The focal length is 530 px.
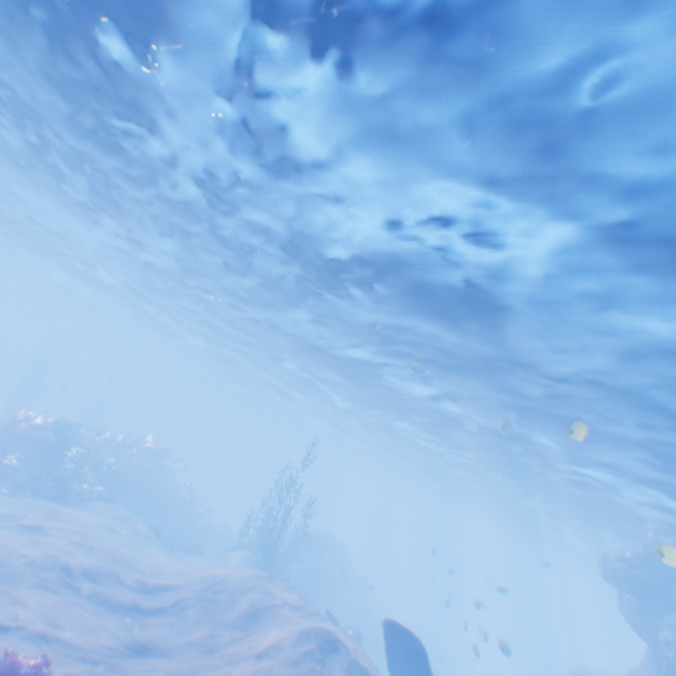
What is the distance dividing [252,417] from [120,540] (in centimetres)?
5643

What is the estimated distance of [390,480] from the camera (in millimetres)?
68401

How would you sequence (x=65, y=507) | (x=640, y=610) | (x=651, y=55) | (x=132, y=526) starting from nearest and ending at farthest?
1. (x=651, y=55)
2. (x=65, y=507)
3. (x=132, y=526)
4. (x=640, y=610)

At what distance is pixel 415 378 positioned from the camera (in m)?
25.8

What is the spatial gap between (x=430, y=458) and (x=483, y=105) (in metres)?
36.2

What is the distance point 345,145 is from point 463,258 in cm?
454

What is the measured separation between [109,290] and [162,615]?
30.9m

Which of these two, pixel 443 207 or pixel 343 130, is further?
pixel 443 207

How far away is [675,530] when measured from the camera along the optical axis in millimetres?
28011

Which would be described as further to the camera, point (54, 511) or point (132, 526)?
point (132, 526)

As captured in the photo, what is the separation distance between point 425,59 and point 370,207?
524cm

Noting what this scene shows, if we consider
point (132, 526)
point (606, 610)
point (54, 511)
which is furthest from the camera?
point (606, 610)

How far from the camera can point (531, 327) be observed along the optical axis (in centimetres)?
1614

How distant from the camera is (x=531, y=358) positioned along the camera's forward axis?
1815 cm

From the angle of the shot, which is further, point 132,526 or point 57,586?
point 132,526

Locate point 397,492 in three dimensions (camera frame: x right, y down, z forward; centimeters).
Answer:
(749, 2025, 7725)

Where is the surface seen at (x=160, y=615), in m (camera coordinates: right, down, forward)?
(-5.24, 7.88, 16.19)

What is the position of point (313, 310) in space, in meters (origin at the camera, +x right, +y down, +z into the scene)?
(-1.17, -1.34, 23.35)

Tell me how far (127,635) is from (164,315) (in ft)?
93.2

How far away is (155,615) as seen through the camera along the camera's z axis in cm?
1613

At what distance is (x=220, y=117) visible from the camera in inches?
502

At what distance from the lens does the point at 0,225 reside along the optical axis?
37720 mm

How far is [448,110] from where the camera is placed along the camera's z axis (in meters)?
9.62
